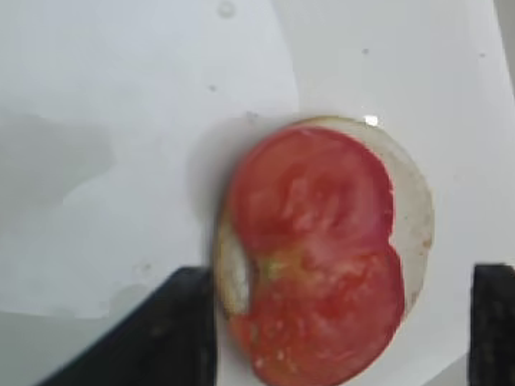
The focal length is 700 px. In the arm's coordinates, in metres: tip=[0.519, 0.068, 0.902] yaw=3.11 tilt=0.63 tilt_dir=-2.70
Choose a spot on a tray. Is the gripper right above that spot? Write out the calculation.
Tray: pixel (98, 32)
Spot straight below the gripper: (132, 212)
Error right in the image ≈ -0.009 m
Error up in the image ≈ 0.055 m
Image right, in the arm's axes = (cos(yaw), sin(yaw)) = (cos(3.11), sin(3.11)) = (-1.000, 0.032)
Image up, in the arm's axes = (-sin(yaw), cos(yaw)) = (-0.032, -1.000)
Move = error right × image right + error up × image up = -0.009 × (-1.000, 0.032) + 0.055 × (-0.032, -1.000) = (0.007, -0.055) m
Target = tip + move = (0.519, 0.068) + (0.007, -0.055) = (0.526, 0.013) m
Length of the move = √(0.007² + (-0.055)²) = 0.055 m
Lined up (within 0.02 m)? 0.055 ≥ 0.02, so no
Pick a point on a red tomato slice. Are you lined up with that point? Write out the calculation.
Red tomato slice: pixel (317, 326)
Spot straight below the gripper: (132, 212)
Error right in the image ≈ 0.055 m
Error up in the image ≈ -0.041 m
Image right, in the arm's axes = (cos(yaw), sin(yaw)) = (cos(3.11), sin(3.11)) = (-1.000, 0.032)
Image up, in the arm's axes = (-sin(yaw), cos(yaw)) = (-0.032, -1.000)
Move = error right × image right + error up × image up = 0.055 × (-1.000, 0.032) + (-0.041) × (-0.032, -1.000) = (-0.054, 0.043) m
Target = tip + move = (0.519, 0.068) + (-0.054, 0.043) = (0.465, 0.111) m
Length of the move = √((-0.054)² + 0.043²) = 0.069 m
Lined up (within 0.02 m)? 0.069 ≥ 0.02, so no
